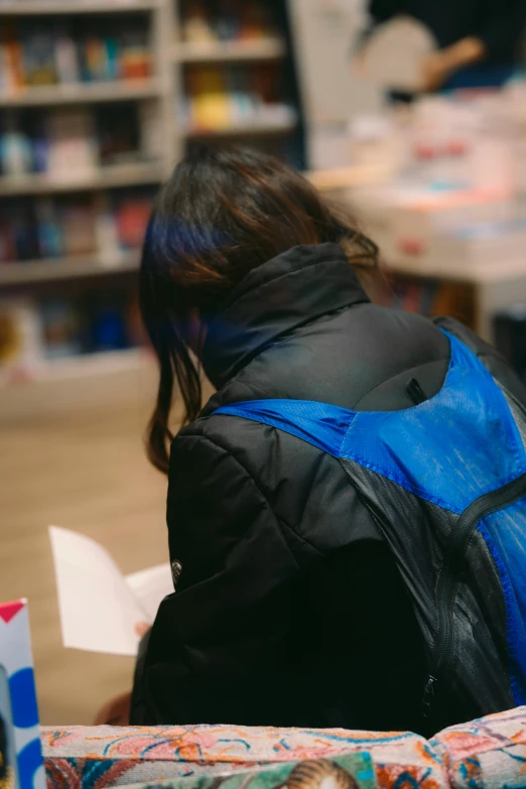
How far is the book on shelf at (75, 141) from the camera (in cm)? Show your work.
Edge pixels: (72, 108), (72, 181)
Real span: about 34.6 cm
Span in the image = 181 - 108 = 73 px
Focal length: about 830 px
Depth = focal length * real span / span in the image = 830 * 34.6 / 73 = 393.4 cm
